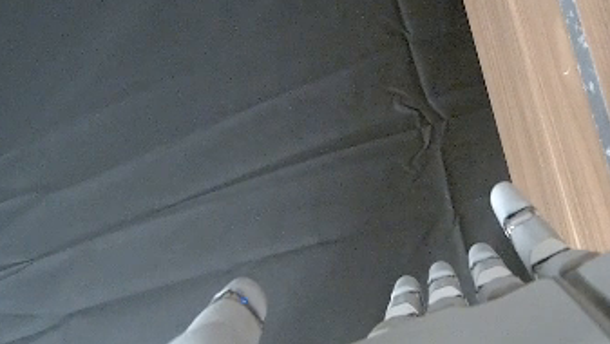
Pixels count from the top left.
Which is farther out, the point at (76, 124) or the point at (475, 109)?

The point at (76, 124)

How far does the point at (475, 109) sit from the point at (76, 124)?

Around 579 millimetres

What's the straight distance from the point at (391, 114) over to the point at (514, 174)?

Around 176 millimetres

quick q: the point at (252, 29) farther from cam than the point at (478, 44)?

Yes

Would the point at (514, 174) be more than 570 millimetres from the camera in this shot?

No

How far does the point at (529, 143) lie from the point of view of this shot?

Around 353 millimetres

